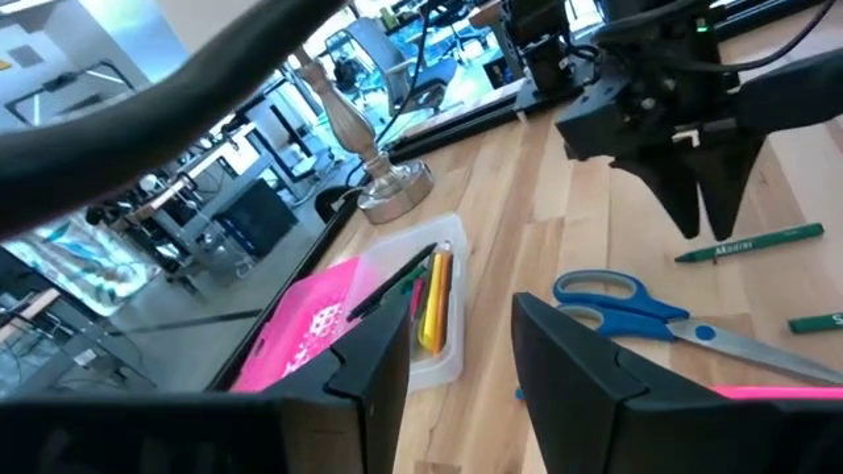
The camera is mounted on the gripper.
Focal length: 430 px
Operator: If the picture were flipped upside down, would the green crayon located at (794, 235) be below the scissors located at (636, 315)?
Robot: Yes
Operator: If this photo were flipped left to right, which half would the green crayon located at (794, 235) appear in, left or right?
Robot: Left
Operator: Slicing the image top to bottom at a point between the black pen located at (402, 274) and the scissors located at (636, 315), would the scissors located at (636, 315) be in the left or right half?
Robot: Right
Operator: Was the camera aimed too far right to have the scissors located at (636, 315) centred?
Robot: No
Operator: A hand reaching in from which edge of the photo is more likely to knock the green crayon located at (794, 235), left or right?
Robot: Right
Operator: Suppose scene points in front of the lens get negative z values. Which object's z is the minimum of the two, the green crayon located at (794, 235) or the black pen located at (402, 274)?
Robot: The black pen
